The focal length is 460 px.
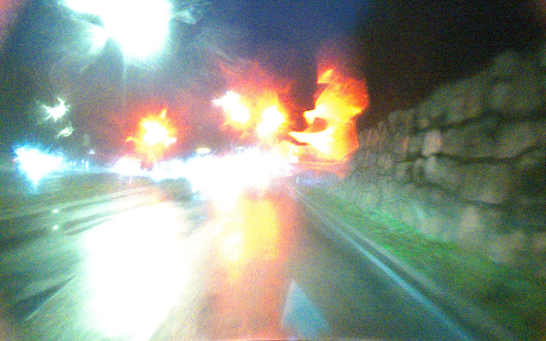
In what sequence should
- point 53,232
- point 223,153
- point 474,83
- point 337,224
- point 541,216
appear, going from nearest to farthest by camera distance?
point 541,216, point 474,83, point 53,232, point 337,224, point 223,153

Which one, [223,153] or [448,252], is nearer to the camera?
[448,252]

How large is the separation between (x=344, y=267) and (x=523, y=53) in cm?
395

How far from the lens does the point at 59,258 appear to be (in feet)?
23.8

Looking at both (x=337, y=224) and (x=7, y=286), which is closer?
(x=7, y=286)

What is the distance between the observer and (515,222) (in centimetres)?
619

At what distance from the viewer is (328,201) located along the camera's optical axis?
1913 centimetres

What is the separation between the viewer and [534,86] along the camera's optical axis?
19.6 feet

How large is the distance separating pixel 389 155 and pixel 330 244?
438 centimetres

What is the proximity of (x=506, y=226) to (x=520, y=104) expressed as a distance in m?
1.63

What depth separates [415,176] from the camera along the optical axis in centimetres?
1042

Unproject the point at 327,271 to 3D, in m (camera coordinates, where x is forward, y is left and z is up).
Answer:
(6.76, -0.74, -1.46)

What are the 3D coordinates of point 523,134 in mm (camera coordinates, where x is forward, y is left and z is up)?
(6182, -3309, 429)

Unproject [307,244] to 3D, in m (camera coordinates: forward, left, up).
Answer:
(9.23, -0.61, -1.47)

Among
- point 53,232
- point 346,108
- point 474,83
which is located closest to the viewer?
point 474,83

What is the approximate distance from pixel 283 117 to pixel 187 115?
14480mm

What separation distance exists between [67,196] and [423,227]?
1345cm

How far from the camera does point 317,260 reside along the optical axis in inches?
302

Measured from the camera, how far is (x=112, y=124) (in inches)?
2505

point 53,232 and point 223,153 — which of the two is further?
point 223,153

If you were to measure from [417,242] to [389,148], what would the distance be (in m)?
4.90

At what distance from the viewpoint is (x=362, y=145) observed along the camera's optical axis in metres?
16.4

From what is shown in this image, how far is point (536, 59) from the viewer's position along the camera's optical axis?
605 centimetres
